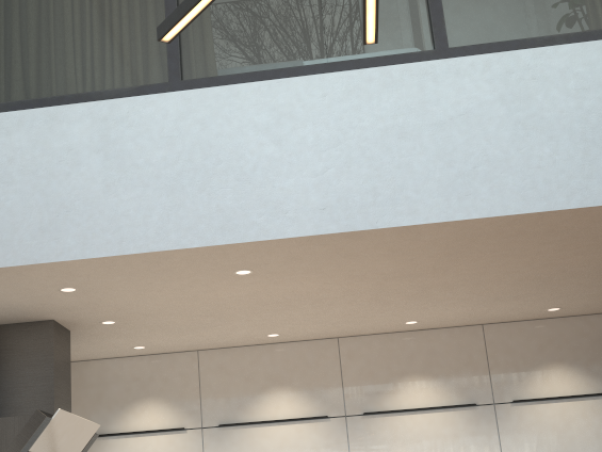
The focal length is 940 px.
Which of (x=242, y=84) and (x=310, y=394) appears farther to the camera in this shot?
(x=310, y=394)

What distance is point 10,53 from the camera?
4.16 m

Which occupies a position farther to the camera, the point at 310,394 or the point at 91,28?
the point at 310,394

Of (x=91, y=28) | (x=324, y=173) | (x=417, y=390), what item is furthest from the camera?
(x=417, y=390)

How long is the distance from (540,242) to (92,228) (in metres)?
1.91

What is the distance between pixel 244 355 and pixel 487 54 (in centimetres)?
258

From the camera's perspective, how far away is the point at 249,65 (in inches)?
160

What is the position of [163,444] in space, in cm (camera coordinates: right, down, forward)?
(-82, 131, 560)

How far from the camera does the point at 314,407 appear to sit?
5612 mm

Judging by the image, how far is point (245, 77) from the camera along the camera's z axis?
402 centimetres

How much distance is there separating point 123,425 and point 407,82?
115 inches

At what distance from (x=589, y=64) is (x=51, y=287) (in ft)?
8.08

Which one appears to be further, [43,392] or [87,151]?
[43,392]

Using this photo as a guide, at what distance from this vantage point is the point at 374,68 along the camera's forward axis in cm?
396

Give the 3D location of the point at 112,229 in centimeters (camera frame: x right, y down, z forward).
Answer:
(-77, 2, 382)

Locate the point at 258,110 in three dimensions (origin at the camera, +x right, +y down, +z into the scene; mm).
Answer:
(-179, -482, 3944)

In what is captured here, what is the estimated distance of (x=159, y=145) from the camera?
3.92 m

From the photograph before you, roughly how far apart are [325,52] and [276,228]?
82 centimetres

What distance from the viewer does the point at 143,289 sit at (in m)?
4.32

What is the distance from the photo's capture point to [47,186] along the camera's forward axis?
390cm

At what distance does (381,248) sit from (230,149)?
2.51 ft

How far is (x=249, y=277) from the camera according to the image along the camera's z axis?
4.28 m

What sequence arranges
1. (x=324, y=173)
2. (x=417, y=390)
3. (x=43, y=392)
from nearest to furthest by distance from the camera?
(x=324, y=173), (x=43, y=392), (x=417, y=390)
